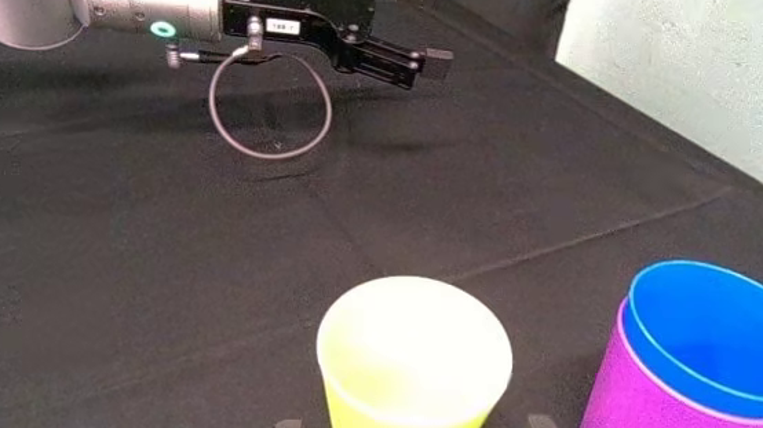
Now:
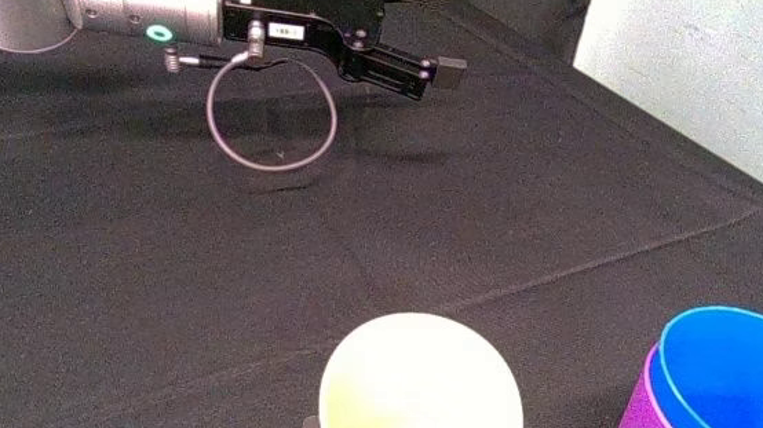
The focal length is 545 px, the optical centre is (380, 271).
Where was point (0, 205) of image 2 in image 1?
[12, 195]
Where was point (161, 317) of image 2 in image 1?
[172, 294]
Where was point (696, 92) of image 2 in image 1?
[673, 85]
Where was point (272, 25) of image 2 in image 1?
[269, 21]
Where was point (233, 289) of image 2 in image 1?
[238, 268]
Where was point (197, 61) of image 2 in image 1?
[197, 56]
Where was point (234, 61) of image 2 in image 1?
[235, 55]
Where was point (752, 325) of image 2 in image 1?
[712, 277]
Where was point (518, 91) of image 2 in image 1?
[502, 84]
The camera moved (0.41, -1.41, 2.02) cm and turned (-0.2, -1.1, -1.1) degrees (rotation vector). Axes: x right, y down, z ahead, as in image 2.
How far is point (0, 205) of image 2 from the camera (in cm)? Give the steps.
Match in image 1: (12, 195)
Lens distortion: small
Corrected for the turn = (12, 195) rotated by (0.2, 1.1, 1.1) degrees = (28, 187)
Disparity in x = 28 − 0 = 28 px
Pixels from centre = 28 − 380 = -352 px
Depth = (focal length × move right − pixels from centre × move ahead) ÷ disparity = (545 × 0.41 − (-352) × 2.02) ÷ 28 = (223.45 − (-711.04)) ÷ 28 = 934.49 ÷ 28 = 33.4 cm
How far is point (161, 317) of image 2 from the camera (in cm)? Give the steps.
Match in image 1: (172, 294)
Lens distortion: small
Corrected for the turn = (172, 294) rotated by (0.2, 1.1, 1.1) degrees = (184, 288)
Disparity in y = 288 − 317 = -29 px
Pixels from centre = 288 − 271 = 17 px
Depth = (focal length × move down − pixels from centre × move ahead) ÷ disparity = (545 × (-1.41) − 17 × 2.02) ÷ (-29) = (-768.45 − 34.34) ÷ (-29) = -802.79 ÷ (-29) = 27.7 cm
